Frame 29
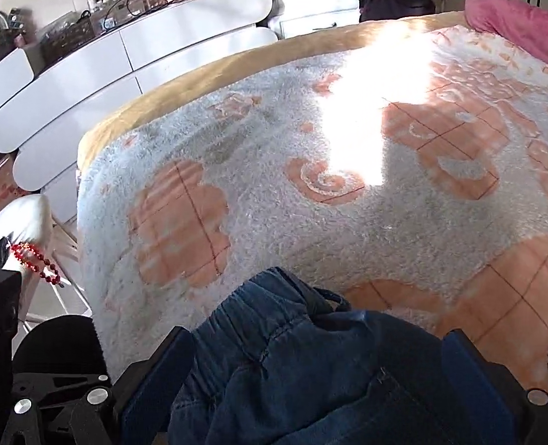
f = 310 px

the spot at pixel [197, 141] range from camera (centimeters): 32.8
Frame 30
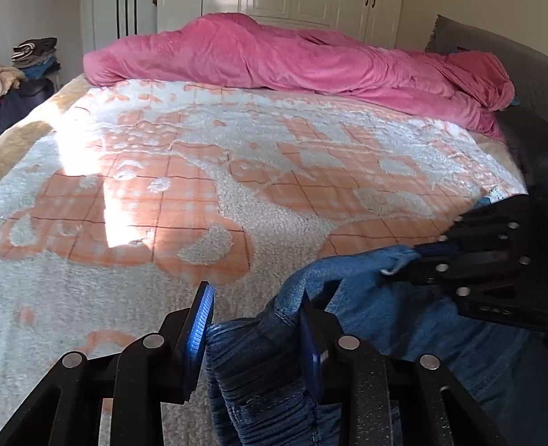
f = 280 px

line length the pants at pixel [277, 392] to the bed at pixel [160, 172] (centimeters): 26.0
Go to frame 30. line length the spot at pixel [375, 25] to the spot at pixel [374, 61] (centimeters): 228.2
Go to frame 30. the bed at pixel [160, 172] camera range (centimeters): 28.6
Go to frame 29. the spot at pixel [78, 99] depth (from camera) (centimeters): 87.9
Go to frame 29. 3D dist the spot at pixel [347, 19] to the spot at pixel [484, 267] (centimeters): 150.5
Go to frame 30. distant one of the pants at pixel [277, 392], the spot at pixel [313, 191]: spot at pixel [313, 191]
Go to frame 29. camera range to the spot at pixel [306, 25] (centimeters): 118.3
